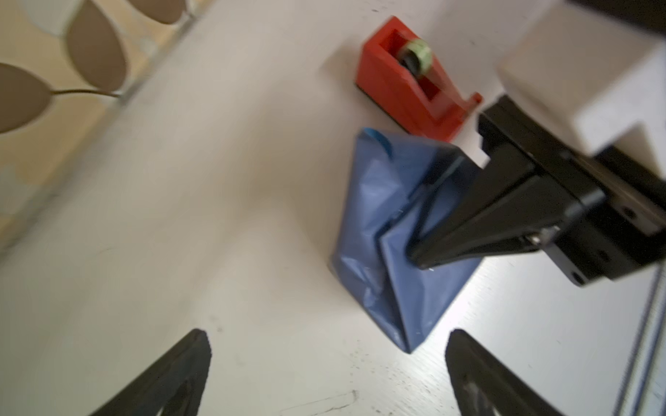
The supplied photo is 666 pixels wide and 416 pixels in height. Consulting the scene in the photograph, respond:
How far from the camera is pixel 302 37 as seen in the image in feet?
1.17

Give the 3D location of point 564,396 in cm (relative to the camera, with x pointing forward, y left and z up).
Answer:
(28.5, -26.2, -20.0)

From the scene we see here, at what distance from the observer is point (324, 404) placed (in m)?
0.27

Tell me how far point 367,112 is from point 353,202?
231 mm

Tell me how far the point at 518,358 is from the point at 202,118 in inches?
19.09

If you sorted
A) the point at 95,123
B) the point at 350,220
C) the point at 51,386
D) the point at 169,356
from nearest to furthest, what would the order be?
the point at 169,356 → the point at 350,220 → the point at 51,386 → the point at 95,123

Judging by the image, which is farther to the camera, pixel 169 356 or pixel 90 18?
pixel 90 18

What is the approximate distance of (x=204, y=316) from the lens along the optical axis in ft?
0.94

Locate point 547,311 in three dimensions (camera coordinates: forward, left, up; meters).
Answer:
(0.301, -0.259, -0.116)

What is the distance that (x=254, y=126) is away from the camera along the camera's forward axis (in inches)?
12.93

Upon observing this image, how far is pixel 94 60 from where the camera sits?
0.30 metres

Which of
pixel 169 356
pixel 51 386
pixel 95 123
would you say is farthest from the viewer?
pixel 95 123

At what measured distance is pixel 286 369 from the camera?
0.912 ft

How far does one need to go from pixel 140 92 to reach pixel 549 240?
47.4 centimetres

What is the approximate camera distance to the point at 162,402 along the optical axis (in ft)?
0.23

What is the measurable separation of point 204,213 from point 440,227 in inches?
10.95

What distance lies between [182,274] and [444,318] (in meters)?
0.32

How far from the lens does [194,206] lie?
12.09 inches

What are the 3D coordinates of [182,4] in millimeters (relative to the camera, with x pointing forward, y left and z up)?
(355, 227, 287)

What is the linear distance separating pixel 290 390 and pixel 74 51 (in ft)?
1.49

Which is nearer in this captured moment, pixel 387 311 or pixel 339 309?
pixel 387 311

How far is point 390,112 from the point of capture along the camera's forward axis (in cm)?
32.9
